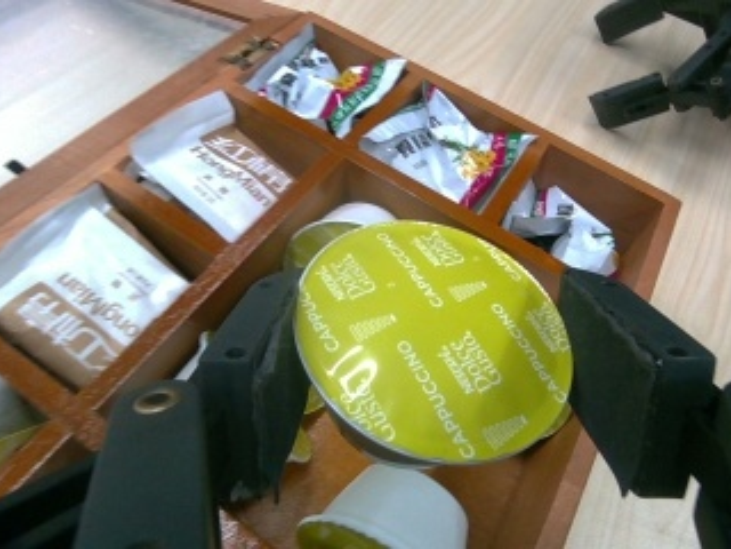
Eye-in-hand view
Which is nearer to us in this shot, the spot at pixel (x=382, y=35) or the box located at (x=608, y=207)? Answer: The box located at (x=608, y=207) is the nearer one.
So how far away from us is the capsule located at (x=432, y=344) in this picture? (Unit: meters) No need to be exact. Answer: Close to 0.09 meters.
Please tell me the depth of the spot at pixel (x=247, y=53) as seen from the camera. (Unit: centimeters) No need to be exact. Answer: It's roughly 22 centimeters from the lens.
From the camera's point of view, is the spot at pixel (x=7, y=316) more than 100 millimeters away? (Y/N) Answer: Y.
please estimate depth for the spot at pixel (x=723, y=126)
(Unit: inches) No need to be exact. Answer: 12 inches or so.
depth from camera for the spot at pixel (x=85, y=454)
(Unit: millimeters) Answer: The camera is 138 millimeters from the spot at pixel (x=85, y=454).
